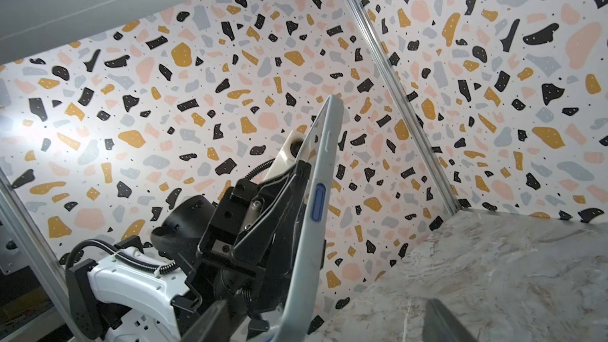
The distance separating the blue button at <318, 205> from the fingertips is 4 cm.
